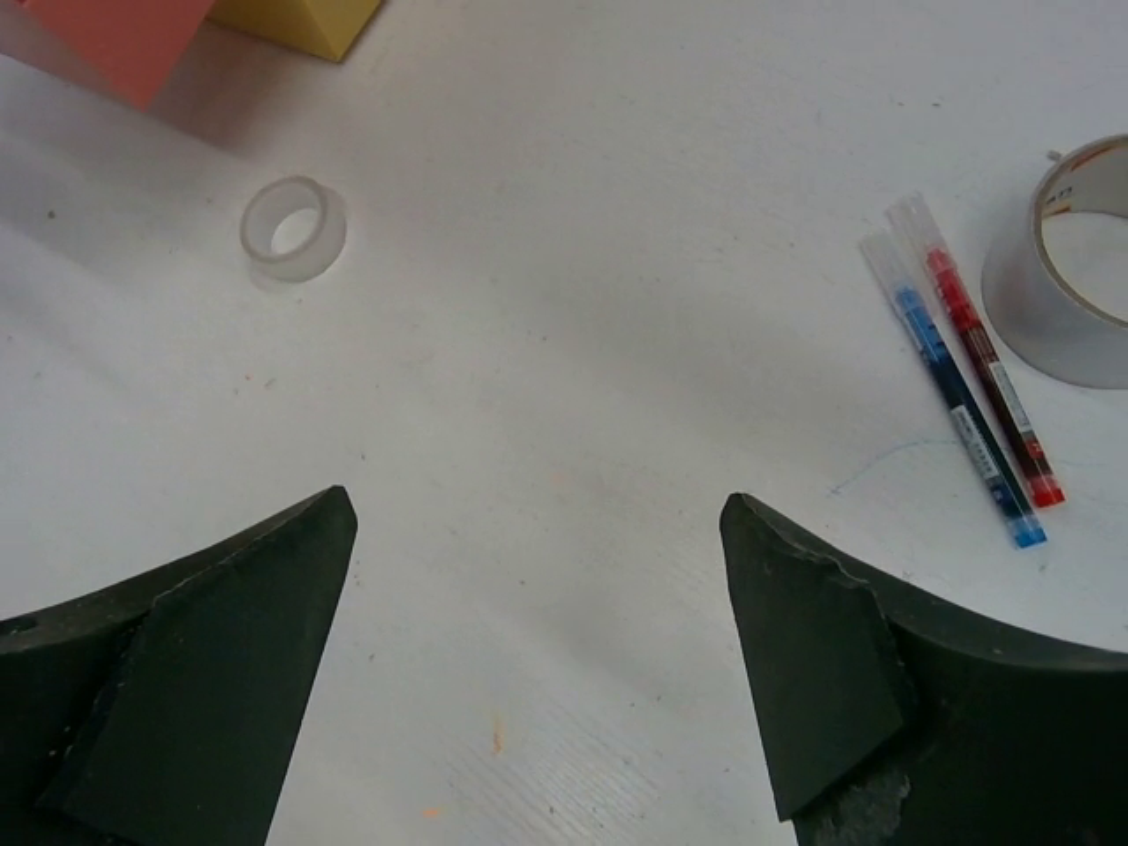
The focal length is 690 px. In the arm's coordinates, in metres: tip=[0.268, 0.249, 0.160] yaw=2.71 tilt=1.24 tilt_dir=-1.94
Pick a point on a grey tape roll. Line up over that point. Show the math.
Grey tape roll: at (1067, 335)
Where the gripper would land: (616, 592)
Gap right in the picture ≈ 0.172 m
Gap up in the picture ≈ 0.085 m
Picture right, in the arm's axes = (cos(yaw), sin(yaw)) = (cos(2.71), sin(2.71)) = (-0.908, 0.418)
Picture up, in the arm's axes = (-sin(yaw), cos(yaw)) = (-0.418, -0.908)
Move = gap right × picture right + gap up × picture up = 0.172 × (-0.908, 0.418) + 0.085 × (-0.418, -0.908) = (-0.192, -0.005) m
New position = tip + move = (0.268, 0.249) + (-0.192, -0.005) = (0.076, 0.244) m
Length of the move = √((-0.192)² + (-0.005)²) = 0.192 m
Already lined up (within 0.02 m)? 0.192 ≥ 0.02, so no
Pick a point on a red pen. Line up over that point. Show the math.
Red pen: at (910, 215)
Where the gripper would land: (616, 592)
Gap right in the picture ≈ 0.133 m
Gap up in the picture ≈ 0.156 m
Picture right, in the arm's axes = (cos(yaw), sin(yaw)) = (cos(2.71), sin(2.71)) = (-0.908, 0.418)
Picture up, in the arm's axes = (-sin(yaw), cos(yaw)) = (-0.418, -0.908)
Move = gap right × picture right + gap up × picture up = 0.133 × (-0.908, 0.418) + 0.156 × (-0.418, -0.908) = (-0.186, -0.086) m
New position = tip + move = (0.268, 0.249) + (-0.186, -0.086) = (0.082, 0.163) m
Length of the move = √((-0.186)² + (-0.086)²) = 0.205 m
Already lined up (within 0.02 m)? 0.205 ≥ 0.02, so no
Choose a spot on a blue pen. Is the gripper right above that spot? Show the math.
Blue pen: at (878, 247)
Where the gripper would land: (616, 592)
Gap right in the picture ≈ 0.120 m
Gap up in the picture ≈ 0.144 m
Picture right, in the arm's axes = (cos(yaw), sin(yaw)) = (cos(2.71), sin(2.71)) = (-0.908, 0.418)
Picture up, in the arm's axes = (-sin(yaw), cos(yaw)) = (-0.418, -0.908)
Move = gap right × picture right + gap up × picture up = 0.120 × (-0.908, 0.418) + 0.144 × (-0.418, -0.908) = (-0.169, -0.081) m
New position = tip + move = (0.268, 0.249) + (-0.169, -0.081) = (0.099, 0.168) m
Length of the move = √((-0.169)² + (-0.081)²) = 0.187 m
Lined up (within 0.02 m)? 0.187 ≥ 0.02, so no
